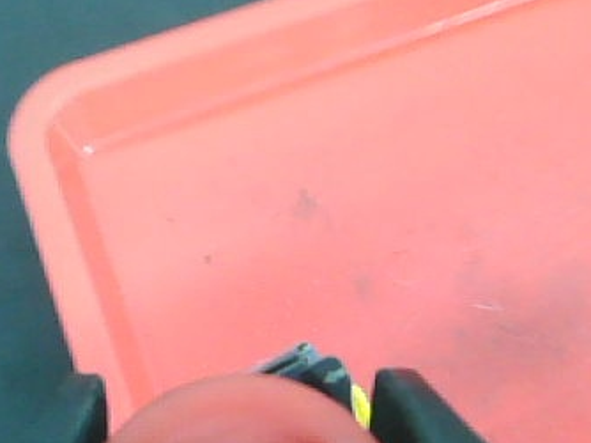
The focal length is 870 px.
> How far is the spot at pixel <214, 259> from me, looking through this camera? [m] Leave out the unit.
0.371
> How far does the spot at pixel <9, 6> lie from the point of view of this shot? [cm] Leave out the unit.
43.4
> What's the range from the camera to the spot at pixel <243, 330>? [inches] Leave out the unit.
14.0
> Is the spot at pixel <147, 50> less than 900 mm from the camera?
yes
